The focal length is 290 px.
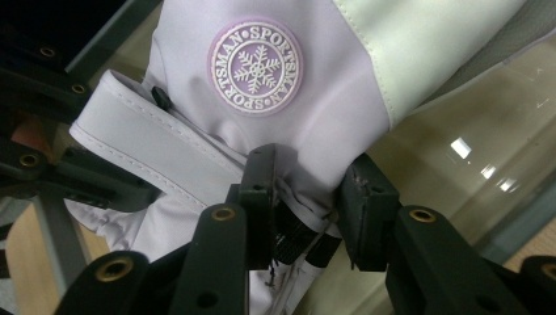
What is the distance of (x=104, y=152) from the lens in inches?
4.23

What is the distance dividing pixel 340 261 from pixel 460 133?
9.4 cm

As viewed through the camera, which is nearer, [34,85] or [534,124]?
[34,85]

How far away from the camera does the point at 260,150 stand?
92mm

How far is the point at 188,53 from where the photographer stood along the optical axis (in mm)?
89

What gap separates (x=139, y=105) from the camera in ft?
0.294

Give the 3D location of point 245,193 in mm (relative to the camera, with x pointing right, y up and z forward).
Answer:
(-8, -9, 72)

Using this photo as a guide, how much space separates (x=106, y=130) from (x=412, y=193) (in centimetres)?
14.5

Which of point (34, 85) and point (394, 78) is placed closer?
point (394, 78)

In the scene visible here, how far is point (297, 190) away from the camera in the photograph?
94 mm

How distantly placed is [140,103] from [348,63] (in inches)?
2.56

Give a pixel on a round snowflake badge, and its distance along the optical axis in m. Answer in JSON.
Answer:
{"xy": [255, 67], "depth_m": 0.086}

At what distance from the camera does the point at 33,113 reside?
0.420ft

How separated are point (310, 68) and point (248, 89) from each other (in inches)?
0.78

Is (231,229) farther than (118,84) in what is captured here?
No

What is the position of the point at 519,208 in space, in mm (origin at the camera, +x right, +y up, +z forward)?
(115, -24, 135)

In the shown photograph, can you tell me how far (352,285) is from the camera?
0.488 feet

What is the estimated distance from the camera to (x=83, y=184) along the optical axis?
4.42 inches
